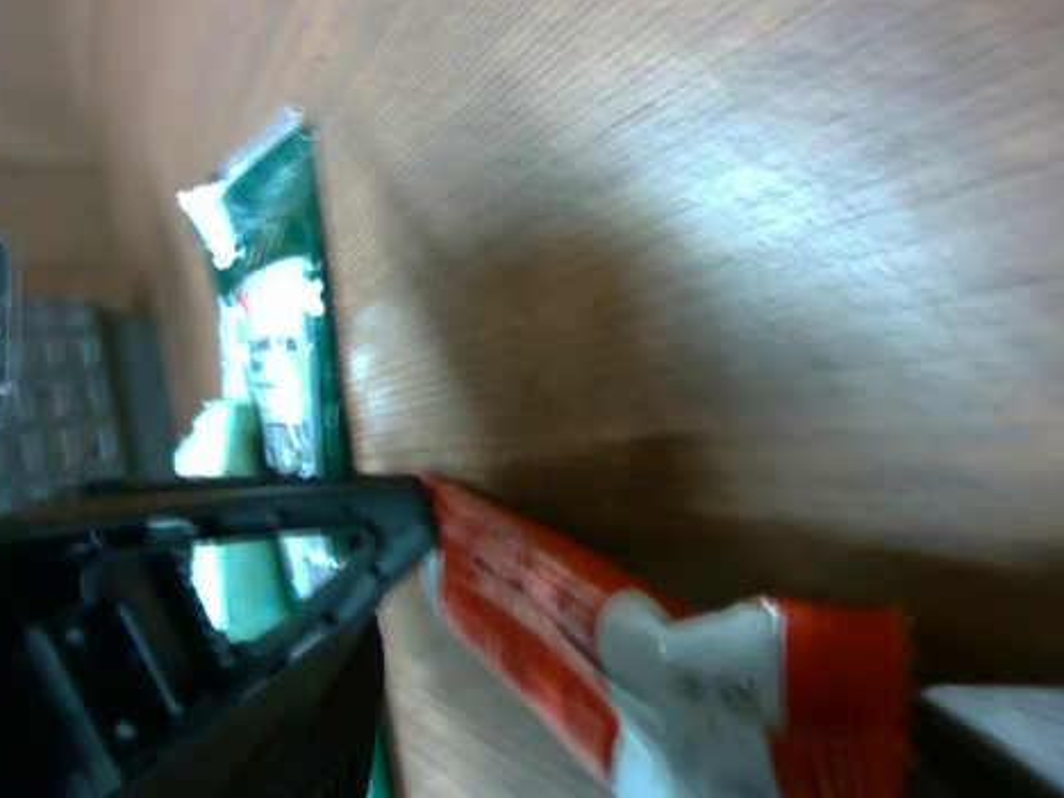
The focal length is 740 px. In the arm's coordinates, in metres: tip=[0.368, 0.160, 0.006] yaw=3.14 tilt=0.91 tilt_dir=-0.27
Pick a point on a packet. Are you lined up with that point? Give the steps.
Packet: pixel (742, 699)
Spot straight below the gripper: (617, 642)
Error right in the picture ≈ 0.023 m
Error up in the picture ≈ 0.005 m (as if seen from straight overhead; perspective puts the point's pixel below the landing spot)
Picture right, in the arm's axes = (cos(yaw), sin(yaw)) = (cos(3.14), sin(3.14)) = (-1.000, 0.002)
Picture up, in the arm's axes = (-sin(yaw), cos(yaw)) = (-0.002, -1.000)
Move = error right × picture right + error up × picture up = 0.023 × (-1.000, 0.002) + 0.005 × (-0.002, -1.000) = (-0.023, -0.005) m
Goal = tip + move = (0.368, 0.160) + (-0.023, -0.005) = (0.345, 0.155) m
Length of the move = √((-0.023)² + (-0.005)²) = 0.024 m
Lined up (within 0.02 m)? 0.024 ≥ 0.02, so no
